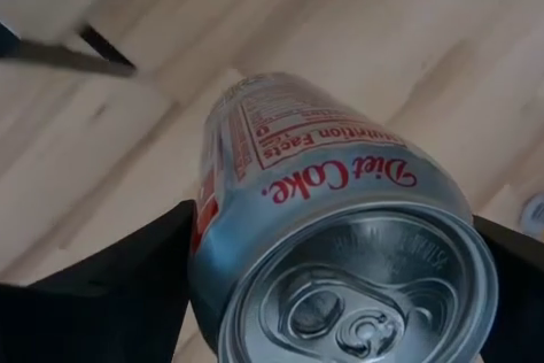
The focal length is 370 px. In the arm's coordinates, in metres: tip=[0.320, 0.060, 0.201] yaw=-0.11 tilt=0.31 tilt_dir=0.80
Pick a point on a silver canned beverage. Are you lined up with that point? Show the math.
Silver canned beverage: at (342, 275)
Going straight down, the gripper lands at: (329, 224)
Offset right in the image ≈ -0.009 m, after correcting for the viewing angle (in raw pixels, the point is right of the landing spot)
Offset up in the image ≈ 0.003 m
Image right, in the arm's axes = (cos(yaw), sin(yaw)) = (cos(-0.11), sin(-0.11)) = (0.994, -0.110)
Image up, in the arm's axes = (-sin(yaw), cos(yaw)) = (0.110, 0.994)
Move = offset right × image right + offset up × image up = -0.009 × (0.994, -0.110) + 0.003 × (0.110, 0.994) = (-0.009, 0.004) m
Goal = tip + move = (0.320, 0.060) + (-0.009, 0.004) = (0.311, 0.064) m
Distance to move = √((-0.009)² + 0.004²) = 0.010 m
Lined up (within 0.02 m)? 0.010 < 0.02, so yes
